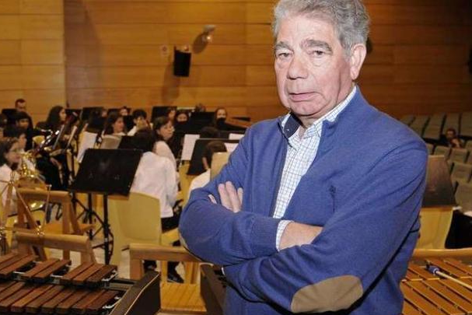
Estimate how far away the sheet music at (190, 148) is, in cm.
847.7
